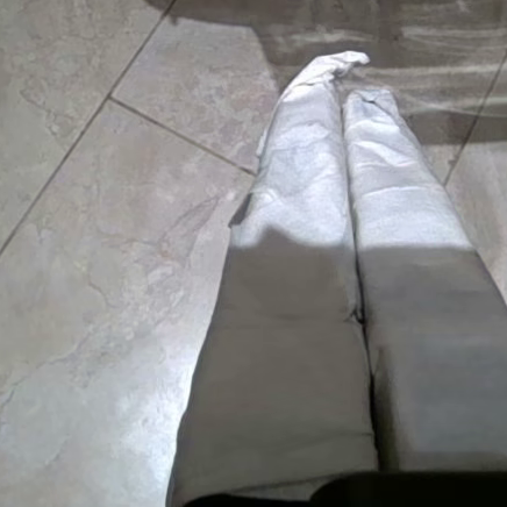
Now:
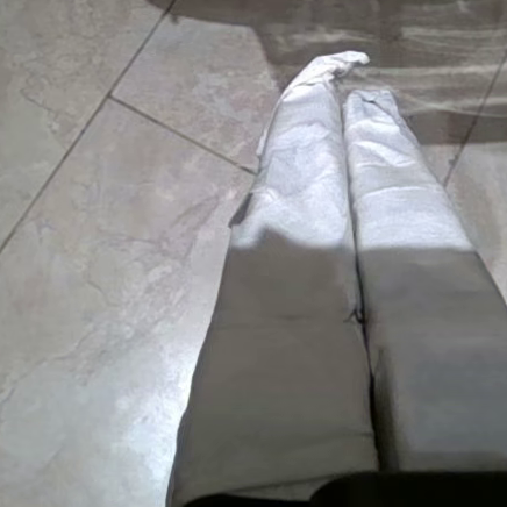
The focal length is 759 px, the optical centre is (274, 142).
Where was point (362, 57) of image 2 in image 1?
[361, 57]
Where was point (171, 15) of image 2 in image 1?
[170, 16]
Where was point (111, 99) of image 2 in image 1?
[110, 100]
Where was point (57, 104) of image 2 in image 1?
[57, 105]
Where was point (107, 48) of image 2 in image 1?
[107, 49]
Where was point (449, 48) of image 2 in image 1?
[449, 48]
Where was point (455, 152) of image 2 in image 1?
[455, 152]
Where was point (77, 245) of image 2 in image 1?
[77, 247]
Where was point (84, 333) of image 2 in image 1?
[84, 334]
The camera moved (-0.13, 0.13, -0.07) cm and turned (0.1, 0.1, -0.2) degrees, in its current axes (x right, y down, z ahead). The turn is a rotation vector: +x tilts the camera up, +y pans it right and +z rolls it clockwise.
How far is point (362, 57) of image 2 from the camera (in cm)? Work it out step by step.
In image 1: (361, 57)
Lens distortion: small
Without the rotation = (361, 57) rotated by (-0.1, -0.1, 0.2) degrees = (360, 59)
Disparity in x = 360 − 362 = -2 px, too small to triangulate
Depth ≈ 81.0 cm
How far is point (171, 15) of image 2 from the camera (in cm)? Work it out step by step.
In image 1: (170, 16)
Lens distortion: small
Without the rotation = (170, 16) rotated by (-0.1, -0.1, 0.2) degrees = (169, 17)
Disparity in x = 169 − 171 = -2 px, too small to triangulate
Depth ≈ 82.5 cm
